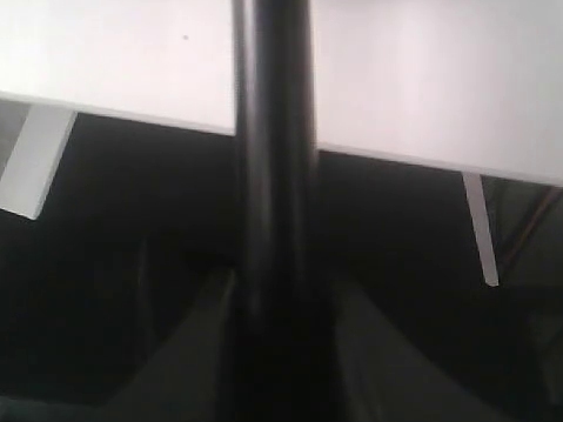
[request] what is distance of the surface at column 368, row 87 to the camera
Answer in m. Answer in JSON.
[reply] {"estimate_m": 0.128}
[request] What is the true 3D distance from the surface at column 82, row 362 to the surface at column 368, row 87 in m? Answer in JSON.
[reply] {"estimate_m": 0.220}
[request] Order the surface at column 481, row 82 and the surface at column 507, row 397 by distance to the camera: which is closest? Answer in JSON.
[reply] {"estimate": "surface at column 481, row 82"}
